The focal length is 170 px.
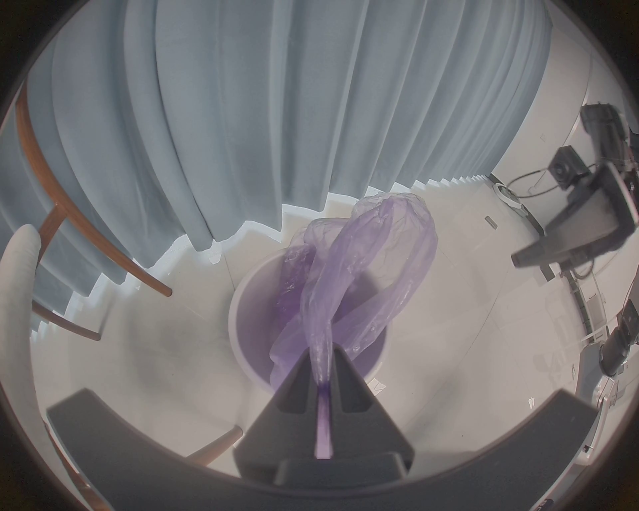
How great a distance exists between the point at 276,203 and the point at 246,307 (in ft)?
1.059

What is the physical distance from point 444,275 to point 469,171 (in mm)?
1254

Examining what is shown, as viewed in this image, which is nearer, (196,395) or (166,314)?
(196,395)

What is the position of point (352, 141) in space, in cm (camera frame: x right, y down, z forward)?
(11.2, -38.2, 50.5)

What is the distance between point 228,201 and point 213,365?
432 millimetres

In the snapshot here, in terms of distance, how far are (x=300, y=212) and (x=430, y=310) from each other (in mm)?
587

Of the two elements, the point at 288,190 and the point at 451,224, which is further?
the point at 451,224

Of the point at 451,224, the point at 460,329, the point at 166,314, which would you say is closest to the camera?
the point at 166,314

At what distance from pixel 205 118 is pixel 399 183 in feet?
2.868

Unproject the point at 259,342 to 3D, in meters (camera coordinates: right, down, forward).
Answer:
(-0.103, 0.149, 0.269)

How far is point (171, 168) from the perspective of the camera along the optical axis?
25.5cm

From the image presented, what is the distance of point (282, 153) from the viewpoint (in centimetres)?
45.3

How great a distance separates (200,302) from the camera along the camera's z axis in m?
0.417

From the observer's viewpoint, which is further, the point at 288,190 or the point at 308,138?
the point at 288,190

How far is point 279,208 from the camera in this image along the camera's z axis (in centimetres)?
49.8

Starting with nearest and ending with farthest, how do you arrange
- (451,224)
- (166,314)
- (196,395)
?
(196,395) → (166,314) → (451,224)

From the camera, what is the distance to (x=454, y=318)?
492 mm

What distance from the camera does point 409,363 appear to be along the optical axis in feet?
1.317

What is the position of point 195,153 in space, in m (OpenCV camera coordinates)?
(-0.252, -0.208, 0.272)

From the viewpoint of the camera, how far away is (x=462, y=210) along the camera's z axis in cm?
89.6

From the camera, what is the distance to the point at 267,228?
587mm

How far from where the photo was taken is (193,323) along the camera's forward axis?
38.2cm

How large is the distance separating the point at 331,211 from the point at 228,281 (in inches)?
17.93
